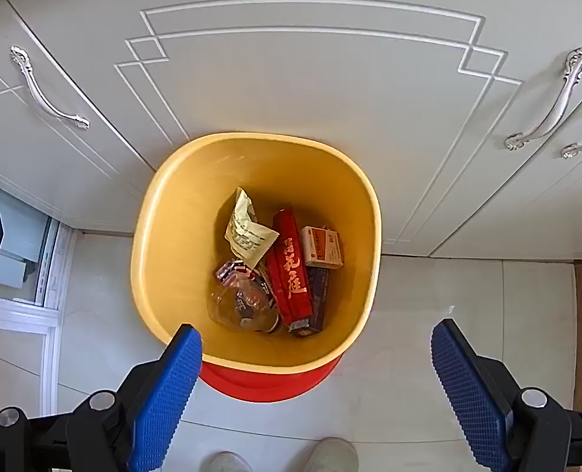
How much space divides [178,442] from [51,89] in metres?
0.777

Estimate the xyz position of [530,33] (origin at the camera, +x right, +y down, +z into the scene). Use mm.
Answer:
(144, -125, 160)

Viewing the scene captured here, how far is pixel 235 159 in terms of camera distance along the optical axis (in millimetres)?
386

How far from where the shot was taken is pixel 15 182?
1.747 ft

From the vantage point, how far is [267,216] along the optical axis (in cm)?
52.9

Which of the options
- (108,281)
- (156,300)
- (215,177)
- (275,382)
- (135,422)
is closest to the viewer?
(135,422)

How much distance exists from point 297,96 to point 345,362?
2.028 feet

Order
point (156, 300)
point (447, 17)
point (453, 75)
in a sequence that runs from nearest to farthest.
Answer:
point (447, 17), point (453, 75), point (156, 300)

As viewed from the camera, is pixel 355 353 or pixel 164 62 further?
pixel 355 353

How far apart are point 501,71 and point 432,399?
0.712 m

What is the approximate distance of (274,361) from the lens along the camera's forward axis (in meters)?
0.332

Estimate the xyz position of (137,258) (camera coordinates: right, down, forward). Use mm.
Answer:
(-146, 21, 322)

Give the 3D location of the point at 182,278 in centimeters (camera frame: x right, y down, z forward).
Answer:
(-13.0, 5.0, 41.7)

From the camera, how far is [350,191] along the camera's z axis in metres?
0.365

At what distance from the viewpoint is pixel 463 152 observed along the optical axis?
1.054 ft

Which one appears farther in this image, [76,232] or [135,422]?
[76,232]

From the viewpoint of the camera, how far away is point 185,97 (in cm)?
29.1

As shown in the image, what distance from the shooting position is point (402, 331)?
2.457ft

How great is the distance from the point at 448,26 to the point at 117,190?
529 millimetres

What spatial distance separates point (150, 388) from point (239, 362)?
236mm

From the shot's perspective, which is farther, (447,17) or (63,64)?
(63,64)

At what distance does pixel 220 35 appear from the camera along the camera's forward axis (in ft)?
0.702

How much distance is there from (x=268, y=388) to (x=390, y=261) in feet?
1.346
